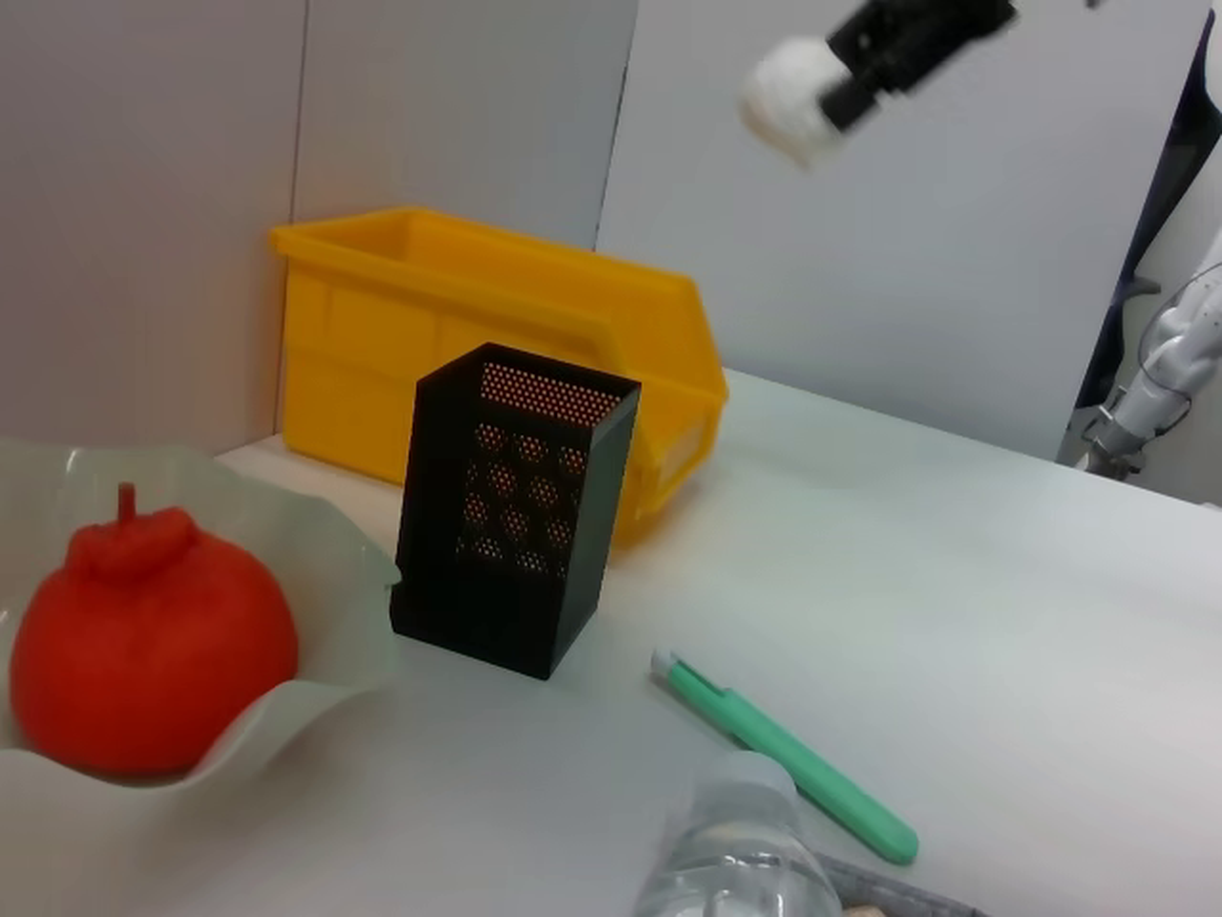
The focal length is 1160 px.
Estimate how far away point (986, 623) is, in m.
0.59
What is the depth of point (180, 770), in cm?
37.7
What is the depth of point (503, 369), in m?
0.51
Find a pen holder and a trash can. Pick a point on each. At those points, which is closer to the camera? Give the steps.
Pen holder: pixel (512, 512), depth ≈ 44.7 cm
Trash can: pixel (480, 325), depth ≈ 55.9 cm
Depths: 44.7 < 55.9
Closer: pen holder
